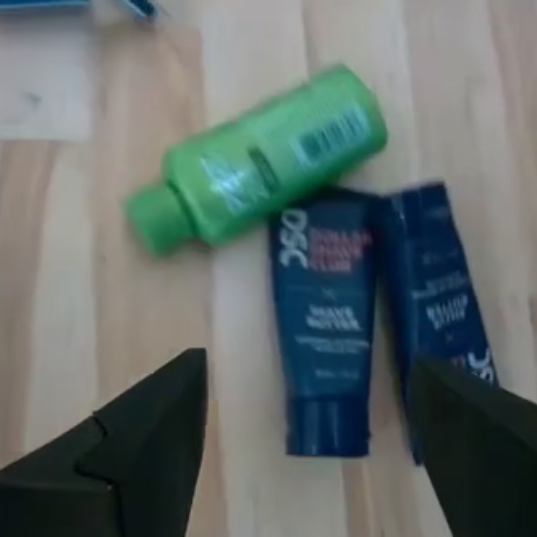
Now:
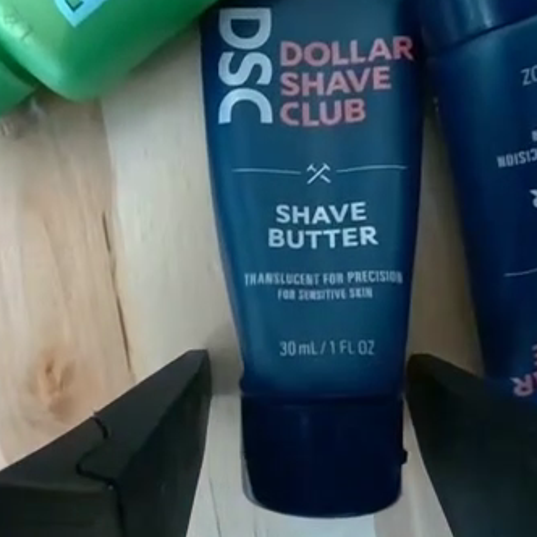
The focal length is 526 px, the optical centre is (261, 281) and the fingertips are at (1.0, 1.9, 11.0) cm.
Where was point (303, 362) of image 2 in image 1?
[321, 383]
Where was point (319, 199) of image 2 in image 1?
[329, 305]
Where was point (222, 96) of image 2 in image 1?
[282, 251]
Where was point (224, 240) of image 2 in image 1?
[282, 322]
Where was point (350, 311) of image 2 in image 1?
[346, 358]
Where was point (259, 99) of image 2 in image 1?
[300, 255]
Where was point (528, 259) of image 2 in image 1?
[423, 340]
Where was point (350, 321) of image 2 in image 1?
[346, 362]
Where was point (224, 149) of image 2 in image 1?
[282, 277]
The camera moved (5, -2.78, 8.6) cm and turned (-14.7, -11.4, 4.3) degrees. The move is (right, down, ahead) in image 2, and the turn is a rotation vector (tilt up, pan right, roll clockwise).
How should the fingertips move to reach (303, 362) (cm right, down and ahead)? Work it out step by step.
Match in image 1: (321, 383)
Lens distortion: small
Without the rotation = (321, 383) rotated by (14.7, 11.4, -4.3) degrees = (432, 239)
Shift in x = 432 - 303 = 129 px
Pixels from centre = 432 - 261 = 171 px
Depth = (focal length * move right - pixels from centre * move ahead) / shift = (526 * 5 - 171 * 8.6) / 129 = (2630 - 1470.6) / 129 = 1159.4 / 129 = 9.0 cm
Right of the camera = (x - centre x) * depth / focal length = (303 - 261) * 9.0 / 526 = 0.7 cm
Down from the camera = (y - centre y) * depth / focal length = (362 - 281) * 9.0 / 526 = 1.4 cm
Offset = (right, down, depth) - fingertips = (0.7, 1.4, 9.0) - (1.0, 1.9, 11.0) = (-0.3, -0.5, -2.0) cm
Is that point where the fingertips would close? maybe
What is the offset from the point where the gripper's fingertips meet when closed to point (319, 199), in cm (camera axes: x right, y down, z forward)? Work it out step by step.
Match in image 1: (329, 305)
Lens distortion: small
Without the rotation = (329, 305) rotated by (14.7, 11.4, -4.3) degrees = (440, 156)
Shift in x = 440 - 319 = 121 px
Pixels from centre = 440 - 261 = 179 px
Depth = (focal length * move right - pixels from centre * move ahead) / shift = (526 * 5 - 179 * 8.6) / 121 = (2630 - 1539.4) / 121 = 1090.6 / 121 = 9.0 cm
Right of the camera = (x - centre x) * depth / focal length = (319 - 261) * 9.0 / 526 = 1.0 cm
Down from the camera = (y - centre y) * depth / focal length = (199 - 281) * 9.0 / 526 = -1.4 cm
Offset = (right, down, depth) - fingertips = (1.0, -1.4, 9.0) - (1.0, 1.9, 11.0) = (0.0, -3.3, -2.0) cm
Is that point where the fingertips would close? no
